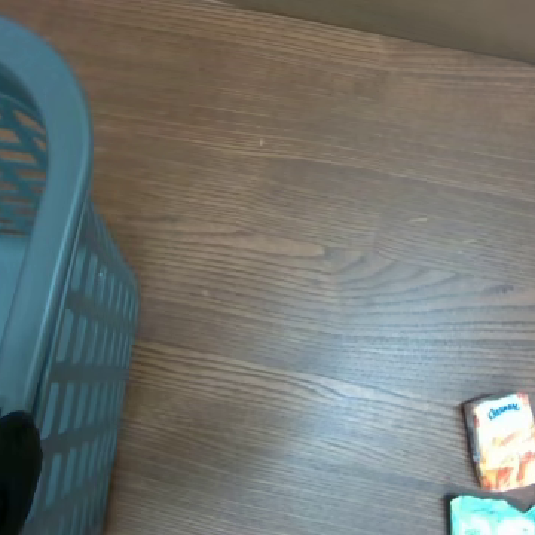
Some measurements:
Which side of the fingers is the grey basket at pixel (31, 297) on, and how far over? Left by 8.9 cm
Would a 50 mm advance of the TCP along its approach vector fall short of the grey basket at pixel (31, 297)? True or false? True
